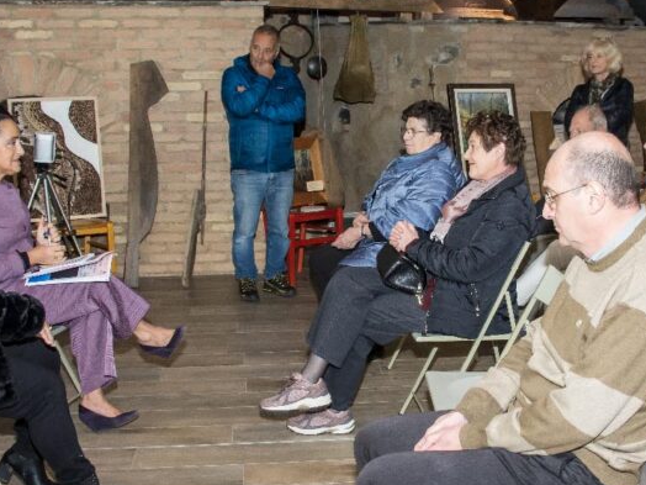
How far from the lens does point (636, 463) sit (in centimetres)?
230

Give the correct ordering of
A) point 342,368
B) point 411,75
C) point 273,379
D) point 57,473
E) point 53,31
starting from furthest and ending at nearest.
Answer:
1. point 411,75
2. point 53,31
3. point 273,379
4. point 342,368
5. point 57,473

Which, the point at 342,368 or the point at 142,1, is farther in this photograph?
the point at 142,1

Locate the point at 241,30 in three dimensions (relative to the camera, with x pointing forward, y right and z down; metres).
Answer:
(6.81, -0.53, -1.39)

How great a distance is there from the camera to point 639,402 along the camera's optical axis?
219 cm

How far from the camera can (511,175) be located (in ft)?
12.5

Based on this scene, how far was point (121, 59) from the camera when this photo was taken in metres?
6.83

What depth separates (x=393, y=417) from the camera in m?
2.77

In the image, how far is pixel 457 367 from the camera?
5.09 metres

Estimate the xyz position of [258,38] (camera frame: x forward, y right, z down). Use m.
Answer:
(6.15, -0.38, -1.21)

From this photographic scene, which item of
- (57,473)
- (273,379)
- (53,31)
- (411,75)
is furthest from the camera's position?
(411,75)

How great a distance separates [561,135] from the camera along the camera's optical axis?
7986 mm

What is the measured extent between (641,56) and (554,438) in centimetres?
683

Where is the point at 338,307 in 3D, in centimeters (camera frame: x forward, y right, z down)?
(403, 6, 26)

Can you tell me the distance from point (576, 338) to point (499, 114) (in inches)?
69.3

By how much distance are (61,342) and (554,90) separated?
15.0ft

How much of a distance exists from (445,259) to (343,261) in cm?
60

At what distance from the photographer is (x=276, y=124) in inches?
249

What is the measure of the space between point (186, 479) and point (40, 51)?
3835 millimetres

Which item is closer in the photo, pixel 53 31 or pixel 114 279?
pixel 114 279

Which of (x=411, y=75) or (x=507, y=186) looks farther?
(x=411, y=75)

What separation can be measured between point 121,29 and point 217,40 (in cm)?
62

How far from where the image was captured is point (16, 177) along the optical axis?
6213mm
